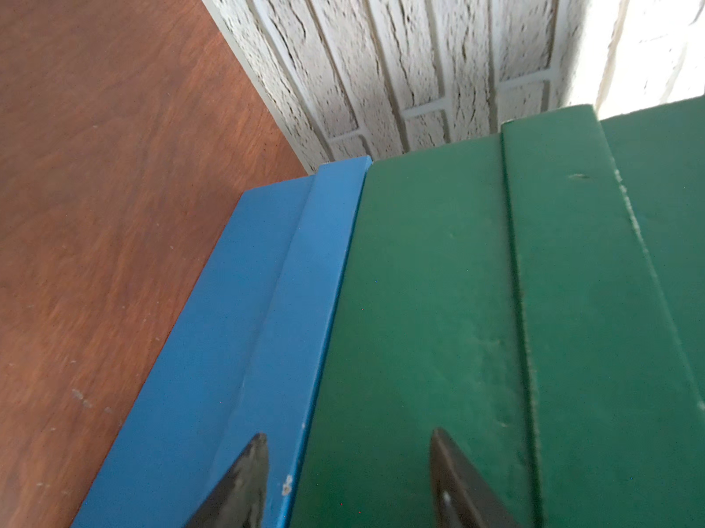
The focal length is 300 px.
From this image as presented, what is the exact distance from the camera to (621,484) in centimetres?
7.3

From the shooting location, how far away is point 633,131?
0.135m

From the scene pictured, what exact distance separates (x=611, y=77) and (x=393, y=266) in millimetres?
273

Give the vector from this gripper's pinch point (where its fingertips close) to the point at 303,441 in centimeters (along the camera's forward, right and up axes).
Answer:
(1.4, -1.8, -0.9)

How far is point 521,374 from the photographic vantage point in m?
0.097

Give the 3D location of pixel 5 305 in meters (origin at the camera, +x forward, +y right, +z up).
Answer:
(0.128, -0.150, -0.017)

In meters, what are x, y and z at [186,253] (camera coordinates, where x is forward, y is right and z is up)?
(0.204, -0.114, 0.006)

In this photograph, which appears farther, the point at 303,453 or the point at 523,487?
the point at 303,453

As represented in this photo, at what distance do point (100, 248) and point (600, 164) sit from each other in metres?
0.246

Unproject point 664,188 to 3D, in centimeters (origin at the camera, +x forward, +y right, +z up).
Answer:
(11.7, 12.3, 2.8)

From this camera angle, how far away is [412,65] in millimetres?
272

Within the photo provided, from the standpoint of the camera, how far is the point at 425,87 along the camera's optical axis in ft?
0.939

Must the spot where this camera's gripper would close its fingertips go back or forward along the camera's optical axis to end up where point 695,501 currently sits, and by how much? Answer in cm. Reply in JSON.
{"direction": "back", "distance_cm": 2.7}

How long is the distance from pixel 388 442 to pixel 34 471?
0.531ft

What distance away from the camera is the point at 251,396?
0.403ft

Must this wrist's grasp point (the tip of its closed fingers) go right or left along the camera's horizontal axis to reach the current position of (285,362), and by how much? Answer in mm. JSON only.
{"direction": "left", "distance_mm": 29}

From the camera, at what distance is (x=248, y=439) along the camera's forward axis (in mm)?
113

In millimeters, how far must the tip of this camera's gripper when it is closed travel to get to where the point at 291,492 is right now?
30

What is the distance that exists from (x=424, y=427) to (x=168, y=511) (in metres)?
0.112

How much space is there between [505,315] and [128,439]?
189 mm

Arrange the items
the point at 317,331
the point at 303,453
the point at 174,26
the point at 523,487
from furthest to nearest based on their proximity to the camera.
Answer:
the point at 174,26 → the point at 317,331 → the point at 303,453 → the point at 523,487

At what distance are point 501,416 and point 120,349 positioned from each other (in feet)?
0.627

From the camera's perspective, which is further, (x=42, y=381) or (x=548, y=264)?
(x=42, y=381)

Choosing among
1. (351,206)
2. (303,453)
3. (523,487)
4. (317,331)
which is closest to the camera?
(523,487)

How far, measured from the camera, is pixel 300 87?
0.304 meters

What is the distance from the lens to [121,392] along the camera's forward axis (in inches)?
6.42

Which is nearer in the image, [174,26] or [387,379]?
[387,379]
